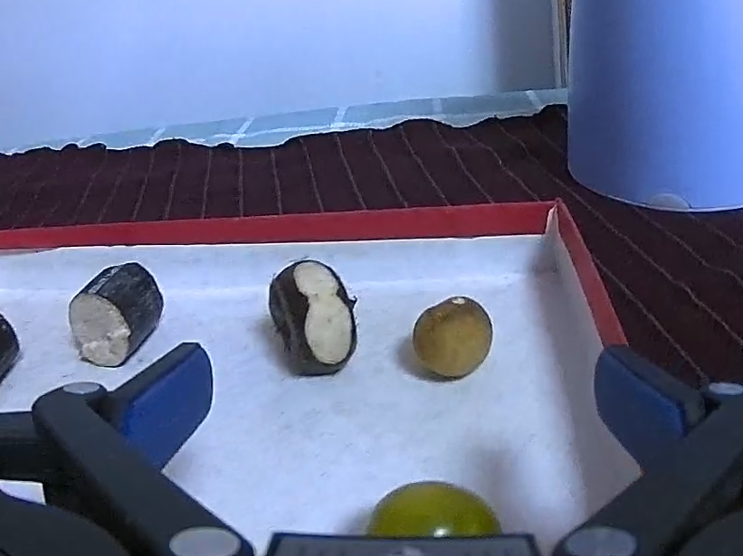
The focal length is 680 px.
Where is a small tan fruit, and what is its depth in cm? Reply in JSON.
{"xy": [453, 330], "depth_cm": 23.4}
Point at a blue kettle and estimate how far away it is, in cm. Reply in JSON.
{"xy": [695, 72], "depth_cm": 33.8}
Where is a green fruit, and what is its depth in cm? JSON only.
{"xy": [418, 509], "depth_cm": 14.6}
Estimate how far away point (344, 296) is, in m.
0.236
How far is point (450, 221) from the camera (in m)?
0.301
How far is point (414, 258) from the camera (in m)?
0.304
